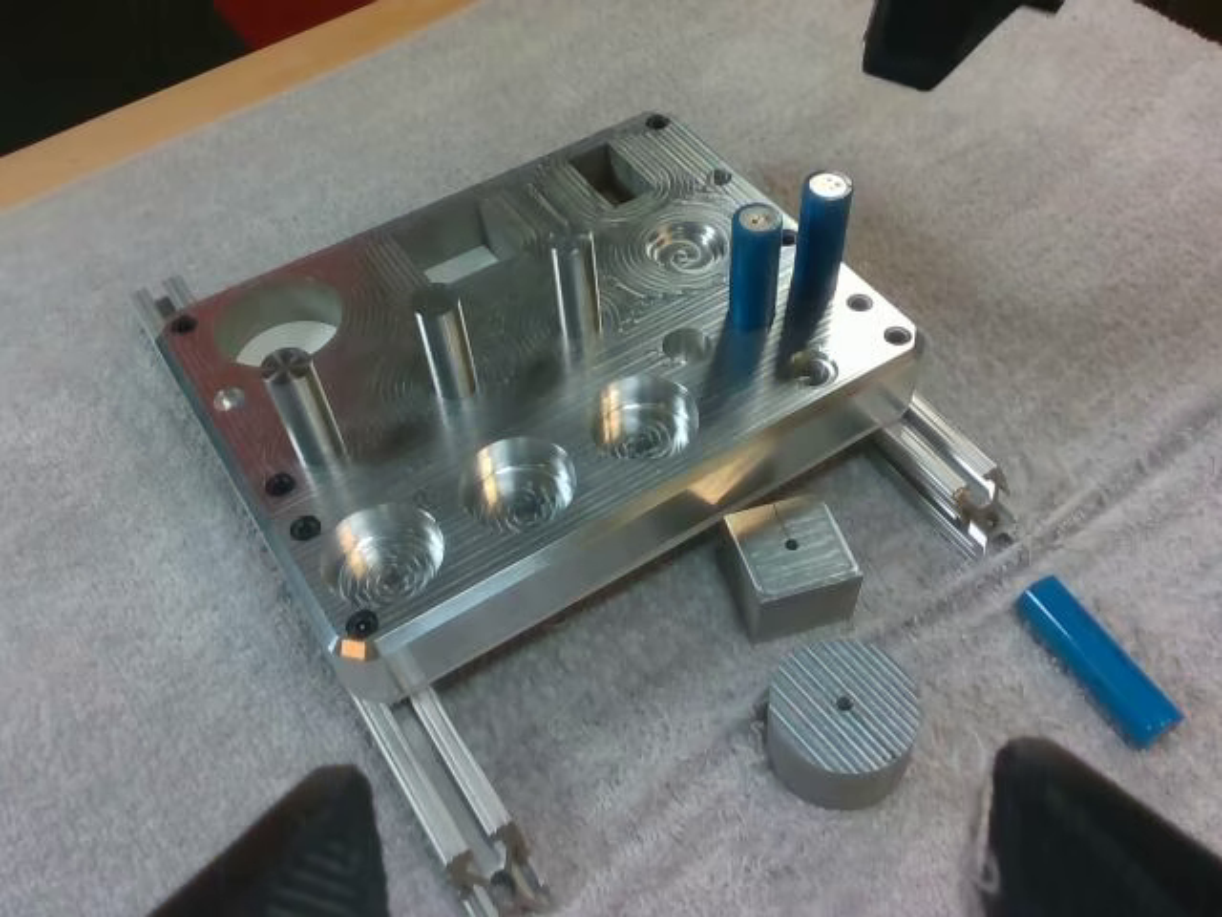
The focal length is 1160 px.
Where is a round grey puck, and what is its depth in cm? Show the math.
Position in the image: (842, 702)
Edge pixels: (837, 807), (848, 641)
Size in the image = √((848 - 837)² + (807 - 641)²) = 166 px
Real size ≈ 5.4 cm
Depth = focal length × real size / size in the image = 1160 × 5.4 / 166 = 37.7 cm
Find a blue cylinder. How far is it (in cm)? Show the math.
Position in the image: (757, 228)
Edge pixels: (752, 330), (758, 204)
Size in the image = √((758 - 752)² + (330 - 204)²) = 126 px
Real size ≈ 4.9 cm
Depth = focal length × real size / size in the image = 1160 × 4.9 / 126 = 45.1 cm
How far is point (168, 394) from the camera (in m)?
0.514
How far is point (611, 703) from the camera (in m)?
0.415
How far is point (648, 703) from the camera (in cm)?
41.5
